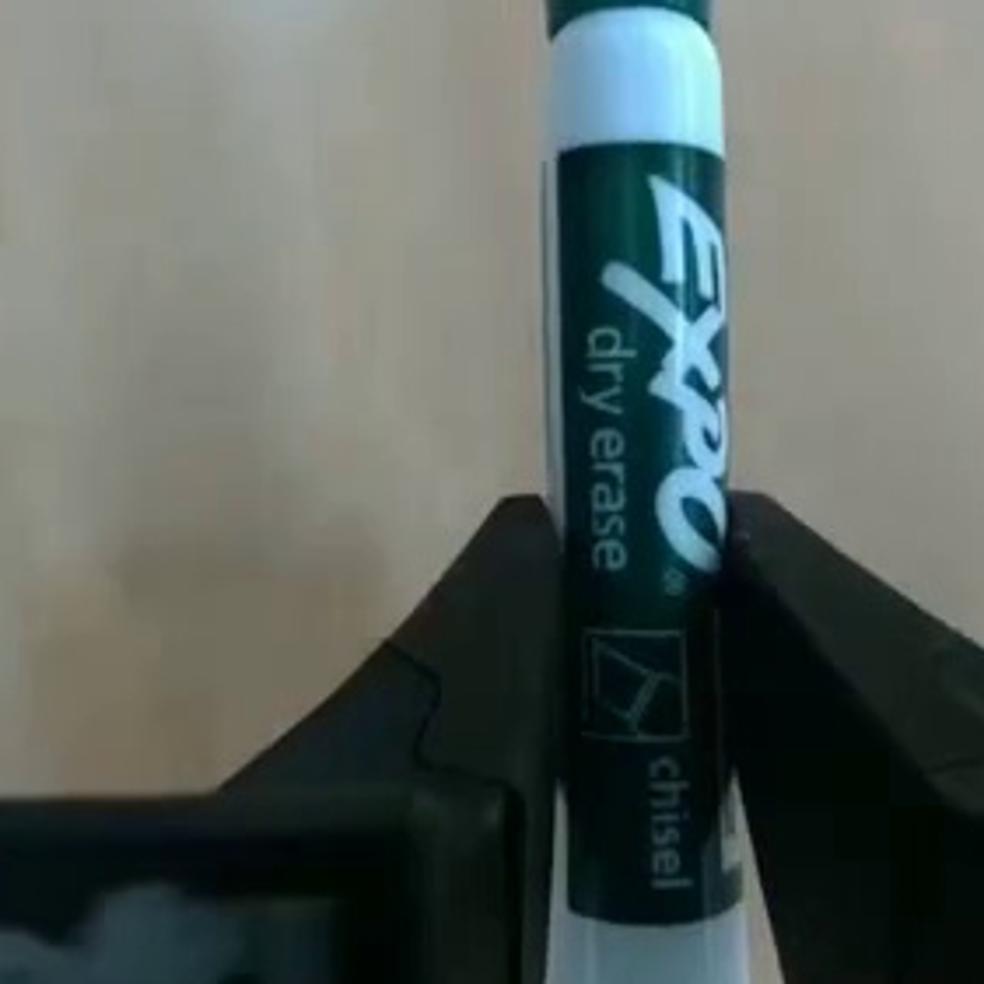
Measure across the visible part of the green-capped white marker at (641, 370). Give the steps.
True span ~ 1.5 cm
Edges: (547, 372), (726, 370)
Apparent span = sqrt((726 - 547)**2 + (372 - 370)**2) = 179 px
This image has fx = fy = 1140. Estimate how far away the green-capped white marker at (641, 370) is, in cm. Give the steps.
Distance from the camera = focal length * true span / apparent span = 1140 * 1.5 / 179 = 9.6 cm
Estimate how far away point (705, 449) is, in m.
0.09
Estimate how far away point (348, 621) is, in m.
0.13
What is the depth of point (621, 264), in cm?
9.3
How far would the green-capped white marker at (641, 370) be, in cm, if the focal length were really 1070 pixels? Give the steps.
Distance from the camera = focal length * true span / apparent span = 1070 * 1.5 / 179 = 9.0 cm
